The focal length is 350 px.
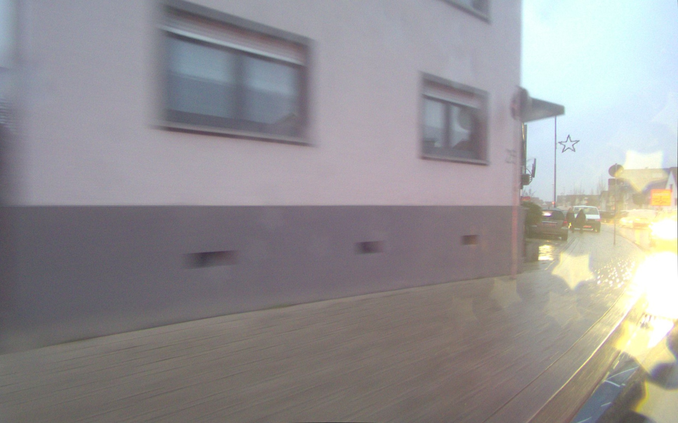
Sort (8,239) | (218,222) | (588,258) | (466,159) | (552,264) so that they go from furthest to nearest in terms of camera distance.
(588,258), (552,264), (466,159), (218,222), (8,239)

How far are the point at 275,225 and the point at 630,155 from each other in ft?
168

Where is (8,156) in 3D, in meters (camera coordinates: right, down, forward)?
(-3.01, -0.46, 3.24)

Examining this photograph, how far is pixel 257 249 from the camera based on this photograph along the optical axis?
173 inches

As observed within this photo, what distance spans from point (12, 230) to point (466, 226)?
6321 millimetres

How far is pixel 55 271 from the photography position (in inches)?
130

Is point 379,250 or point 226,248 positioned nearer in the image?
point 226,248

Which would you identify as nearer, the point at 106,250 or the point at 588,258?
the point at 106,250

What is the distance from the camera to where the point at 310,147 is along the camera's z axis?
488 centimetres

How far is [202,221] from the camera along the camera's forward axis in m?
4.04

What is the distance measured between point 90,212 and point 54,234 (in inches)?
13.6

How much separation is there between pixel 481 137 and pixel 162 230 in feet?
19.8

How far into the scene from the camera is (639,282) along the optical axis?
7374mm

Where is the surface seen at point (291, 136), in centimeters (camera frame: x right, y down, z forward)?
(-56, -91, 464)

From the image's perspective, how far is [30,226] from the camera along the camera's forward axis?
322 centimetres

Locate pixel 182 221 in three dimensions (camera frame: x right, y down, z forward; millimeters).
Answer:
(-1712, 150, 3942)

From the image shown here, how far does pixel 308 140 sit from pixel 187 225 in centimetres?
187

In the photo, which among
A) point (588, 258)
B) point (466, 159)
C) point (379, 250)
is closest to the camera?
point (379, 250)

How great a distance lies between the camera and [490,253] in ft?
22.8

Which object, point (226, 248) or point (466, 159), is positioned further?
point (466, 159)

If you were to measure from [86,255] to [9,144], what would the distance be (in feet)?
3.85

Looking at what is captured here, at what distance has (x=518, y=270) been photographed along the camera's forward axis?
7526 mm

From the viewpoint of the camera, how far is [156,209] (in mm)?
3797
